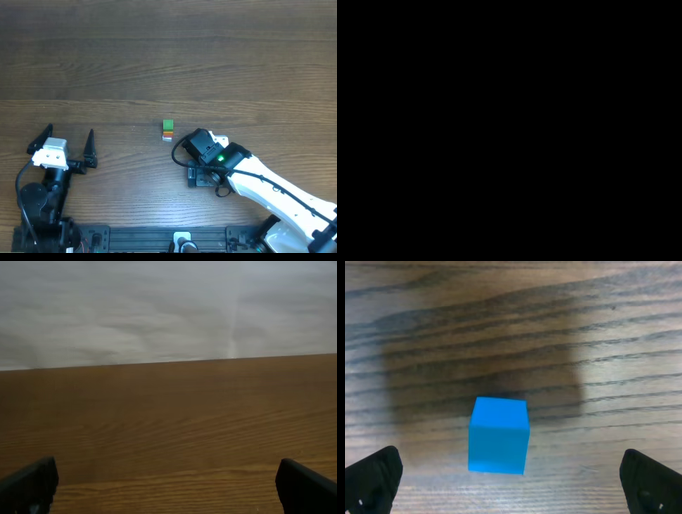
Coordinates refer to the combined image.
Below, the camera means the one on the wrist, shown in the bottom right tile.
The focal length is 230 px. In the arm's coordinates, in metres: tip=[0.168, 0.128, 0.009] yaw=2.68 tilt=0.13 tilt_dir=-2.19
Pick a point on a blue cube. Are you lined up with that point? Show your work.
Blue cube: at (498, 436)
Where the gripper would land: (510, 460)
Error right in the picture ≈ -0.004 m
Error up in the picture ≈ 0.011 m
Picture right, in the arm's axes = (cos(yaw), sin(yaw)) = (cos(2.68), sin(2.68)) = (-0.895, 0.445)
Picture up, in the arm's axes = (-sin(yaw), cos(yaw)) = (-0.445, -0.895)
Move = error right × picture right + error up × picture up = -0.004 × (-0.895, 0.445) + 0.011 × (-0.445, -0.895) = (-0.001, -0.012) m
Goal = tip + move = (0.168, 0.128) + (-0.001, -0.012) = (0.167, 0.116) m
Length of the move = √((-0.001)² + (-0.012)²) = 0.012 m
Lined up (within 0.02 m)? 0.012 < 0.02, so yes
